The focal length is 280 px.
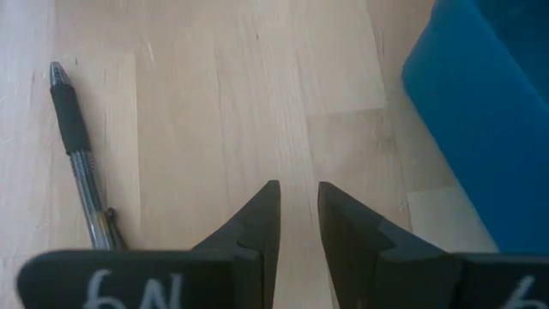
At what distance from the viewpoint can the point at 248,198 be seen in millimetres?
148

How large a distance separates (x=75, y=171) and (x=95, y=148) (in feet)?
0.053

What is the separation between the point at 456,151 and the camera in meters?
0.137

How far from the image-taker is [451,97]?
12.3 centimetres

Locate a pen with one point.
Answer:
[80,154]

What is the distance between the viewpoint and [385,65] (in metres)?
0.163

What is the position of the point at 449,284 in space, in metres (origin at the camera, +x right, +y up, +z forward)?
(0.025, -0.019, 0.040)

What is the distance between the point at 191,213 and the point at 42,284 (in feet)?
0.369

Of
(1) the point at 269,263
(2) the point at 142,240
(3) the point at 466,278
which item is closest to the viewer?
(3) the point at 466,278

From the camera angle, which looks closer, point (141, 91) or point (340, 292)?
point (340, 292)

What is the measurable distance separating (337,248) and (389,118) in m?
0.098

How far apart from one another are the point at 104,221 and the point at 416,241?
0.462 feet

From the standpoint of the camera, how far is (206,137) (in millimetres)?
154

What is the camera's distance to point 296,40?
0.165 meters

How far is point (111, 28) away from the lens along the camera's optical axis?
0.544 feet

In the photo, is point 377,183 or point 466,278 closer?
point 466,278

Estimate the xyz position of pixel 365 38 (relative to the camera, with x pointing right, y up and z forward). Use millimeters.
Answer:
(55, 69, 166)

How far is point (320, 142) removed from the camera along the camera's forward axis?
0.154m
